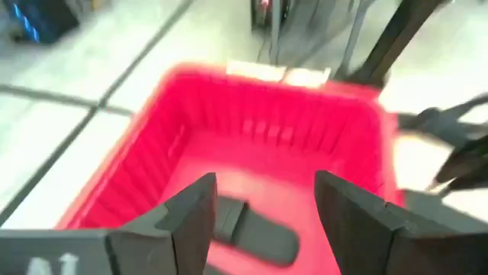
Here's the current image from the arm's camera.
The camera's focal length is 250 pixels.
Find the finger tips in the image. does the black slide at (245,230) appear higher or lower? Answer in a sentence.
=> The black slide at (245,230) is lower in the image.
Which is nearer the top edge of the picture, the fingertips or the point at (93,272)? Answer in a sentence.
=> The fingertips are nearer the top of the picture than the point at (93,272).
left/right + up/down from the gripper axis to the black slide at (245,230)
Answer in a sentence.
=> It's 0.01 m to the left and 0.29 m down in the gripper's frame.
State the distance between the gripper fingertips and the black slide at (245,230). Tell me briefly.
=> Around 0.43 m, I'd say.
